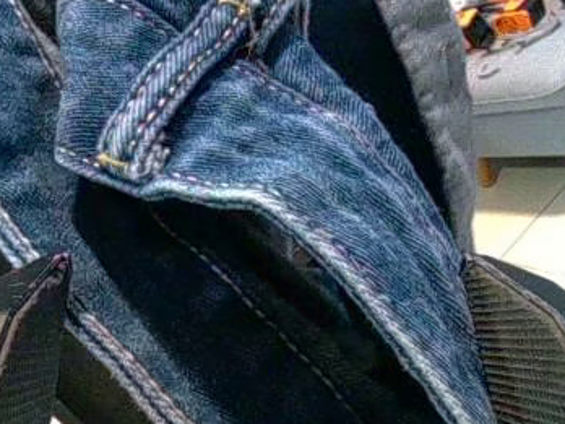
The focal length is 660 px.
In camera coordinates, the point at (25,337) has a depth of 86 millimeters.
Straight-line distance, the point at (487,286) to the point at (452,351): 11 millimeters.
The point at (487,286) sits 104 millimeters from the camera.
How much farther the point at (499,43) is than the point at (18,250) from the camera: 1123 millimeters.
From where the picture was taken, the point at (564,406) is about 87 millimeters away.
